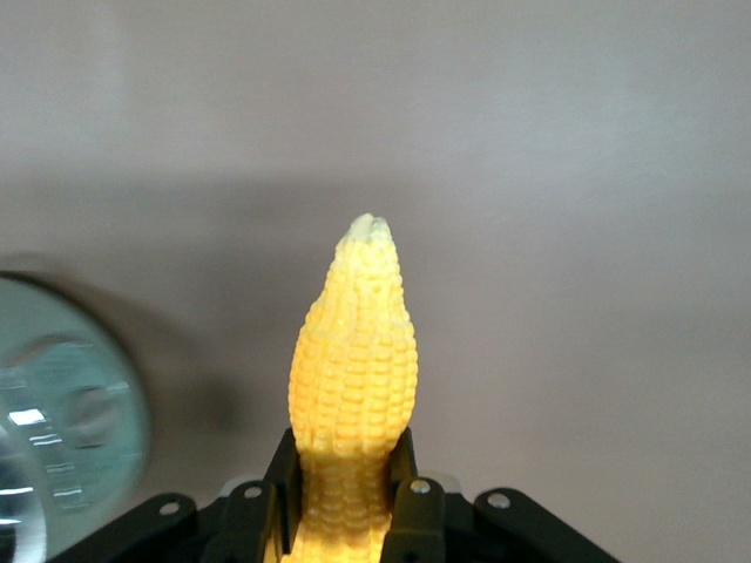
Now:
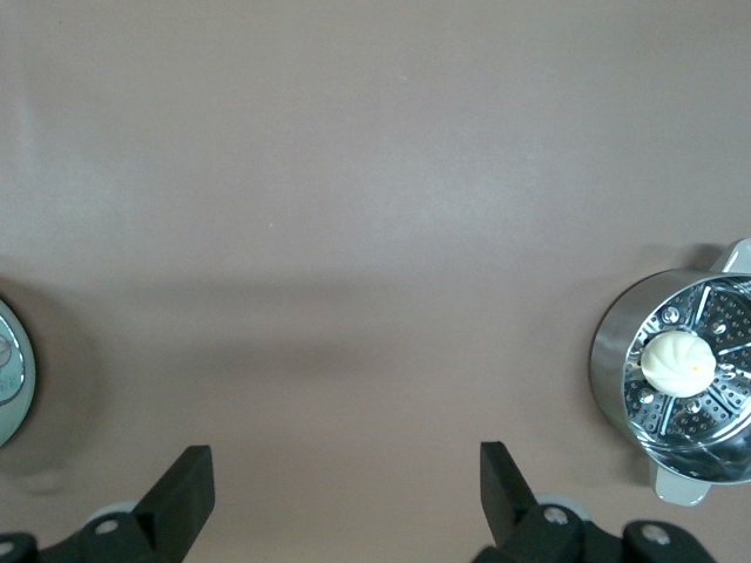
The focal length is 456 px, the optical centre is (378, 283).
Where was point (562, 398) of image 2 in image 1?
out of view
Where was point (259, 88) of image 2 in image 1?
out of view
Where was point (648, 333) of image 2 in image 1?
out of view
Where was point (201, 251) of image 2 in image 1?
hidden
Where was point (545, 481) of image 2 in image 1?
out of view
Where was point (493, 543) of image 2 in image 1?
on the gripper
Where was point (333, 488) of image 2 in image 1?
out of view
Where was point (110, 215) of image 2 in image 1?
[238, 203]
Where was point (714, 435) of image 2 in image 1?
out of view
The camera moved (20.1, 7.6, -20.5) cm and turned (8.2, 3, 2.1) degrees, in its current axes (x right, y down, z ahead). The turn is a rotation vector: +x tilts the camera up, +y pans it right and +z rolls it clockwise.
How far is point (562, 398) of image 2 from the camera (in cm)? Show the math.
In image 1: out of view, so can't triangulate
Depth: about 57.3 cm
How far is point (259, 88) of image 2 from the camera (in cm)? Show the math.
In image 1: out of view, so can't triangulate
Depth: about 53.1 cm
